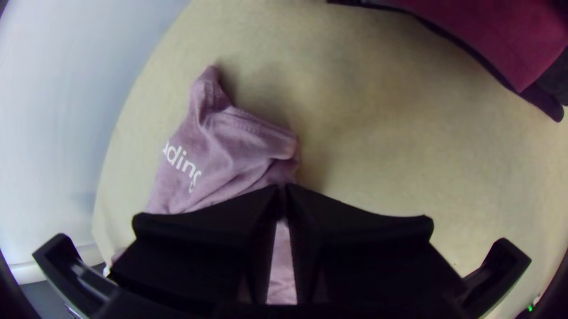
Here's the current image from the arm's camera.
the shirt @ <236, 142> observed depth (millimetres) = 132
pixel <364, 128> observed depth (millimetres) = 121
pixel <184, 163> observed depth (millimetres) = 150
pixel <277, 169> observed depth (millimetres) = 126
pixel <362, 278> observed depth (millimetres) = 31
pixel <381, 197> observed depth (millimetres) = 117
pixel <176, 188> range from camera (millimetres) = 156
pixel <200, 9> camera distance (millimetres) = 173
